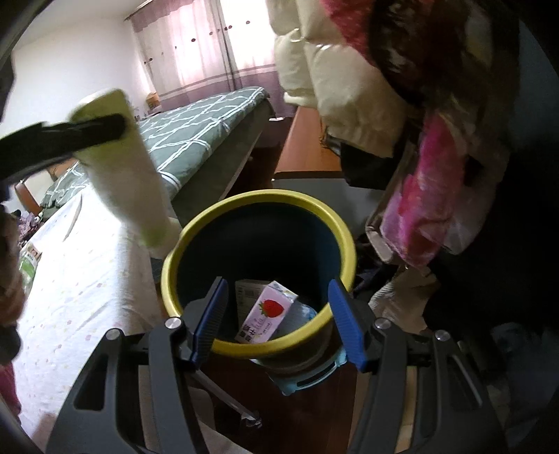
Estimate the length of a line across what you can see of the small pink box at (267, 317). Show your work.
Actual size ≈ 4.9 cm
Endpoints: (252, 308), (279, 325)
Apparent size = √((279 - 252)² + (325 - 308)²) = 32 px
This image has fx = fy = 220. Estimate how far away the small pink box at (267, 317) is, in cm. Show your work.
Depth = focal length × actual size / apparent size = 220 × 4.9 / 32 = 33.7 cm
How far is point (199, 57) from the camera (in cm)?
209.8
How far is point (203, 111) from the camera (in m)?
1.441
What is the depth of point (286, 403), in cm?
61.0
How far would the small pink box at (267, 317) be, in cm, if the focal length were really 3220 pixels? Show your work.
Depth = focal length × actual size / apparent size = 3220 × 4.9 / 32 = 493.1 cm
